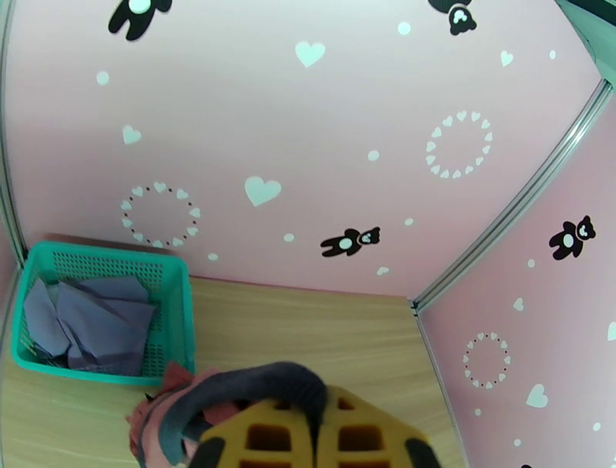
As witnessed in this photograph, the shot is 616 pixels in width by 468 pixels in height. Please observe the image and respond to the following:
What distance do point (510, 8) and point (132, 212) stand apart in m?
0.817

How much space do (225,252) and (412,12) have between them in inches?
23.43

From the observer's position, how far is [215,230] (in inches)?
25.26

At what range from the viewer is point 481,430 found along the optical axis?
2.342 ft

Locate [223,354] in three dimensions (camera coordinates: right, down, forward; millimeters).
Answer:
(-181, 233, 624)

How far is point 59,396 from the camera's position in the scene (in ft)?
1.262

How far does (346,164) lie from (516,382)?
720 mm

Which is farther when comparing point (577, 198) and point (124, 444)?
point (577, 198)

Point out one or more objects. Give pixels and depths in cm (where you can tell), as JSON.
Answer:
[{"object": "teal mesh basket", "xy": [179, 308]}, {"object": "grey-lavender shirt", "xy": [100, 315], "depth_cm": 48.8}]

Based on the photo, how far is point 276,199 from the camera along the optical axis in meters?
0.618

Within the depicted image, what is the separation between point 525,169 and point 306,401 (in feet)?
2.832

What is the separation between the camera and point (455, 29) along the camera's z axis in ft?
1.329

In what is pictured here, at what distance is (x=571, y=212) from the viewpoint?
606mm

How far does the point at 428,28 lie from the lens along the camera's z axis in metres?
0.404

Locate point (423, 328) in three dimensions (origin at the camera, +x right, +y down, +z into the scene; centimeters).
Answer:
(37.7, 29.1, 101.3)

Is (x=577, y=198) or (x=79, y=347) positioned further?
(x=577, y=198)

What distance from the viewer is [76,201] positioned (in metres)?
0.499

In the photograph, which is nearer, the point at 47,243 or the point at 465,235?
the point at 47,243
